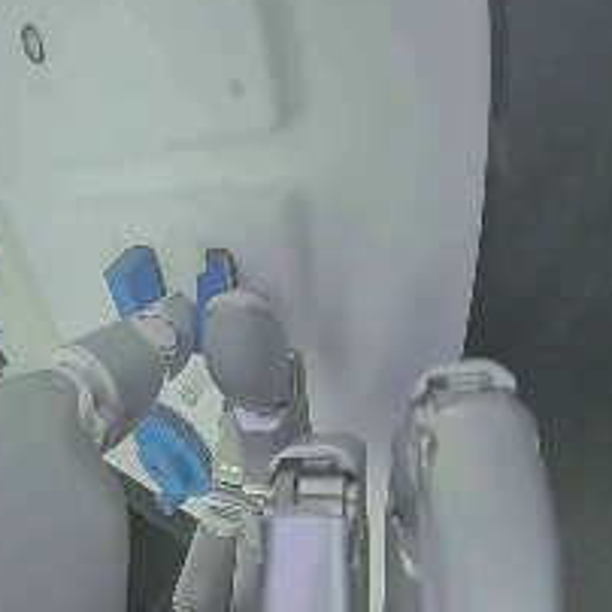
At what distance from the camera does the blue gear @ (x=174, y=462) appear? Answer in a sentence.
The distance from the camera to the blue gear @ (x=174, y=462) is 213 millimeters.
What's the camera's distance to the spot at (x=462, y=25)? Answer in a sentence.
The camera is separated from the spot at (x=462, y=25) by 84 millimeters.
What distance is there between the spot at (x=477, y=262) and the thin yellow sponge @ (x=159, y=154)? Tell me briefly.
There isn't a thin yellow sponge in this view.
Estimate the true distance between the spot at (x=104, y=34) and the spot at (x=343, y=53). Answer in a sentence.
The straight-line distance between the spot at (x=104, y=34) and the spot at (x=343, y=53) is 69 millimeters.
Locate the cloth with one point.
No cloth in view, so I can't say.
